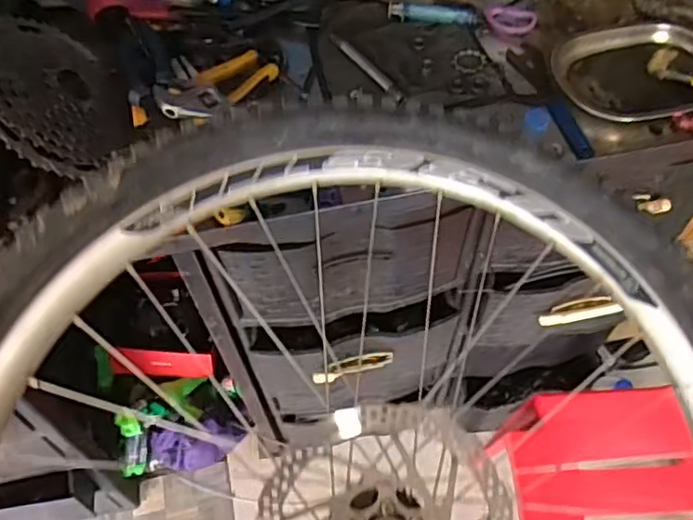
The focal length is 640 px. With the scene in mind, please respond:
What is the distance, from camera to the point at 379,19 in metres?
0.815

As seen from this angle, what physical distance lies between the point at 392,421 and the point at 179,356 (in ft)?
1.449

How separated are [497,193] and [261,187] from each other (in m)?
0.196

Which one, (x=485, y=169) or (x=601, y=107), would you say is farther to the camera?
(x=601, y=107)

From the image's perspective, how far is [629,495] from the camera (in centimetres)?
95.0

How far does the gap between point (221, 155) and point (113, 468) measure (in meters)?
0.944

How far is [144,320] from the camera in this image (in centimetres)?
129.5

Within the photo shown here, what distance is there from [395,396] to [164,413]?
0.454 meters

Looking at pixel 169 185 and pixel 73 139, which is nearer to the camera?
pixel 169 185

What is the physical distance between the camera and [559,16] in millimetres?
843

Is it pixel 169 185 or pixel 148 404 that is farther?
pixel 148 404

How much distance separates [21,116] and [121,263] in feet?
0.715

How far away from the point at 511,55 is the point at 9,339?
0.635 meters

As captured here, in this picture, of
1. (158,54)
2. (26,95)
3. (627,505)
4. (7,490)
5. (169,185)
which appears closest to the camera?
(169,185)

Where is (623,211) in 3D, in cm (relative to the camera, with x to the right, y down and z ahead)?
(23.6, -4.1, 53.2)

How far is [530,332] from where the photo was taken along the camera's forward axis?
0.985m

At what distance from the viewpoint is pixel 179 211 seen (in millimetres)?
508

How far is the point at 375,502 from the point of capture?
1.414 ft

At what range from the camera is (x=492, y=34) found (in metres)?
0.835

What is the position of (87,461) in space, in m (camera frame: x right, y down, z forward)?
(-0.463, 0.363, 1.183)

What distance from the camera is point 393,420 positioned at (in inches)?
44.64

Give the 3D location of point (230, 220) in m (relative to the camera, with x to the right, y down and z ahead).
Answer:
(-0.115, -0.039, 0.648)

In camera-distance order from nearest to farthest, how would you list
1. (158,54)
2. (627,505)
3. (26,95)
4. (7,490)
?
(26,95), (158,54), (627,505), (7,490)
